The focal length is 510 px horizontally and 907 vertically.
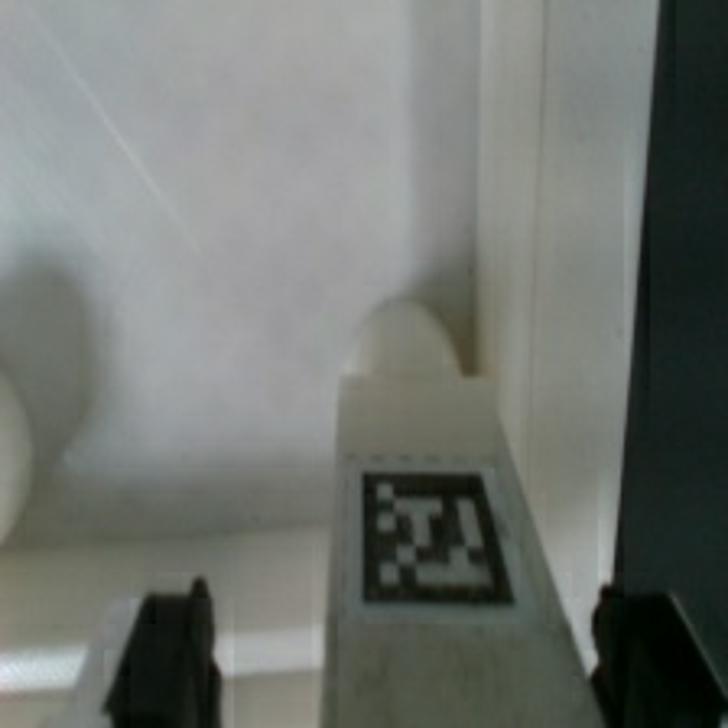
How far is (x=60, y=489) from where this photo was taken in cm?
13.6

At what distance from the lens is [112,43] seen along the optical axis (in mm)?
117

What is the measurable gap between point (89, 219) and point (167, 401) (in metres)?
0.031

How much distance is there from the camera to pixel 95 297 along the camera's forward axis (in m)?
0.127

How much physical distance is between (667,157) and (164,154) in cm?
12.2

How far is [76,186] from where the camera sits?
122 millimetres

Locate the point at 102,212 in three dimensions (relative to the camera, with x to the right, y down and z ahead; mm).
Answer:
(-64, -20, 124)

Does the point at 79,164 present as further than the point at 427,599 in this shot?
Yes

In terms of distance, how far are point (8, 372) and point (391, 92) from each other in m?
0.104

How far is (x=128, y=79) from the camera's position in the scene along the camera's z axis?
11.8 cm

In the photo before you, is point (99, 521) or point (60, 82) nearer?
point (60, 82)

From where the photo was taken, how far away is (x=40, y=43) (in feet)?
0.382

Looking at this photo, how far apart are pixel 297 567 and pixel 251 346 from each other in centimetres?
3.4

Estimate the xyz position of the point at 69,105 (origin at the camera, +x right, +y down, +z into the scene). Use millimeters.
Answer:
(-69, -33, 119)

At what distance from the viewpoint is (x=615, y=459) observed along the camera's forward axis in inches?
4.36

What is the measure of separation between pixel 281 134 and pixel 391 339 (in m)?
0.038

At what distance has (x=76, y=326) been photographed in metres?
0.129

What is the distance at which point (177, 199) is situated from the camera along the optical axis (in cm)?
12.4

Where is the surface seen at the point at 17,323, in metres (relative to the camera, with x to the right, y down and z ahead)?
(-0.088, -0.005, 0.128)

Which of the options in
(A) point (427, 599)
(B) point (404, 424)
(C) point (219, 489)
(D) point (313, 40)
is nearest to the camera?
(A) point (427, 599)

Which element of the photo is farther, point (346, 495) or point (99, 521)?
point (99, 521)

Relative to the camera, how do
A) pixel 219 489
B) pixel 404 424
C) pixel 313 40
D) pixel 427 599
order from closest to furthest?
pixel 427 599 → pixel 404 424 → pixel 313 40 → pixel 219 489

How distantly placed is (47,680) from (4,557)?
3.1cm
